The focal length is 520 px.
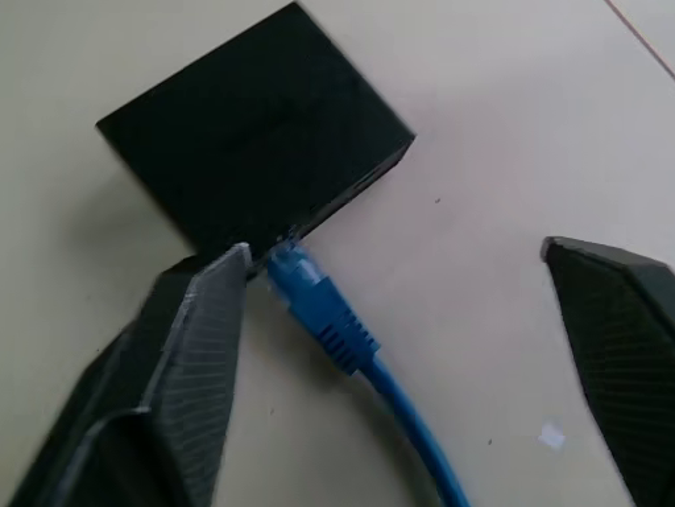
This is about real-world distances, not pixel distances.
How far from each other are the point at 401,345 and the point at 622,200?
0.089 m

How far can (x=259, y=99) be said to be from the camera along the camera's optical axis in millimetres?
134

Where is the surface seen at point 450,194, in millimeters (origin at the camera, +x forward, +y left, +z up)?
(159, -35, 18)

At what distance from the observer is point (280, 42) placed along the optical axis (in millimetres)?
140

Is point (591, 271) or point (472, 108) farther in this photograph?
point (472, 108)

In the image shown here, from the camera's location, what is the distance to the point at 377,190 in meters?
0.156

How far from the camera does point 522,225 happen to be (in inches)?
6.23

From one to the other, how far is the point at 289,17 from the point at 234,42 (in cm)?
1.7

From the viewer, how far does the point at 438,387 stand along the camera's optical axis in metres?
0.140

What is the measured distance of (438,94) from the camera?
169mm

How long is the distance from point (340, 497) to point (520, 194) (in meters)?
0.102

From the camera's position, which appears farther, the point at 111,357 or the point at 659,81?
the point at 659,81

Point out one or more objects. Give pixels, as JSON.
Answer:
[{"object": "blue Ethernet cable", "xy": [327, 312]}]

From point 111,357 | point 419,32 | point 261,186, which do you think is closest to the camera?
point 111,357

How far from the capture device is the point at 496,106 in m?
0.170

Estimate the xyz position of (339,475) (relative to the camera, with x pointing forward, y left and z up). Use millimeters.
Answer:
(133, -1, -57)

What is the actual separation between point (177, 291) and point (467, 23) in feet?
0.499

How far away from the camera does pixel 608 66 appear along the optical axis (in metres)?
0.182
